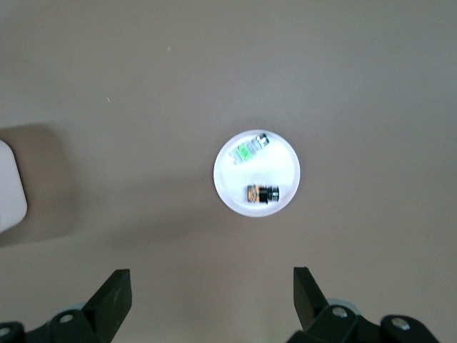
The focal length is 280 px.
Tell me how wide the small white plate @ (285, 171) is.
18.4 centimetres.
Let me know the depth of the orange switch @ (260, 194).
60.1 centimetres.
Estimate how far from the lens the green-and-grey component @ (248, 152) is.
56.9 centimetres.
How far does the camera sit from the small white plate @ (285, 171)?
60.3 centimetres.
